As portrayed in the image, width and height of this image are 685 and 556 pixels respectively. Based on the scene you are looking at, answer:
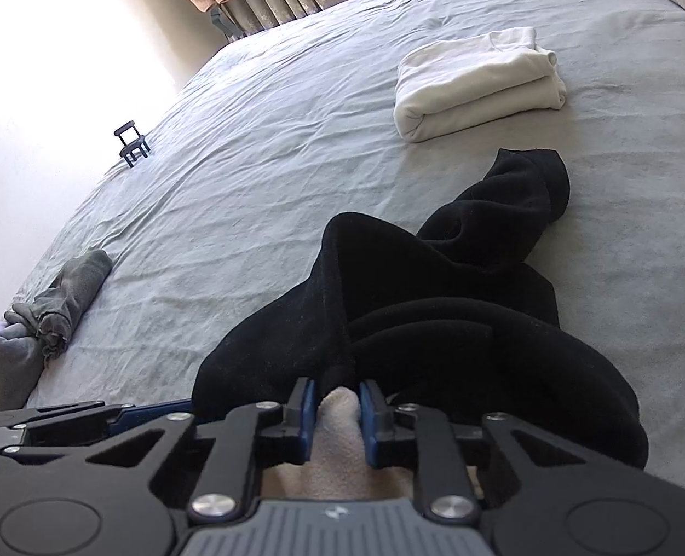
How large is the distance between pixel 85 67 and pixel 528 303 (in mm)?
2195

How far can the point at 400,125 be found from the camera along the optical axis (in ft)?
1.304

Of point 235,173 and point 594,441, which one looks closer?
point 594,441

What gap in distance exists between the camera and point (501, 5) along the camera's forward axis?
0.595m

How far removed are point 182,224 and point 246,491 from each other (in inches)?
20.70

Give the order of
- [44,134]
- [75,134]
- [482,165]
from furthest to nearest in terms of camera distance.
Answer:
[75,134] > [44,134] > [482,165]

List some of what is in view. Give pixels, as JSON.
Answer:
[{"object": "beige cloth", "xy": [339, 447]}]

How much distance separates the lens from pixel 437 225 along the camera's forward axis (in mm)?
245

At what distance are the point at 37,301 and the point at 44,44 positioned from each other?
1678 millimetres

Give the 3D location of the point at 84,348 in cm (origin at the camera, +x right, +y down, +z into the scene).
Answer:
(-34.1, 9.1, 45.4)

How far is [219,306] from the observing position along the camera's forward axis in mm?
368

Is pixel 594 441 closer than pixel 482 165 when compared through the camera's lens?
Yes

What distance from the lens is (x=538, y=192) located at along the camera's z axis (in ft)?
0.763

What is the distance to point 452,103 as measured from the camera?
36.5 centimetres

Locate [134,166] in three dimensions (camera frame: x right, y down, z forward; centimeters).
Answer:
(-56.3, -31.0, 97.9)

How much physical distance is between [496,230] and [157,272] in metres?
0.410

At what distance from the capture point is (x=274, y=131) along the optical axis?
60.1cm

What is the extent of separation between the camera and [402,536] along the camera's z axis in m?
0.049
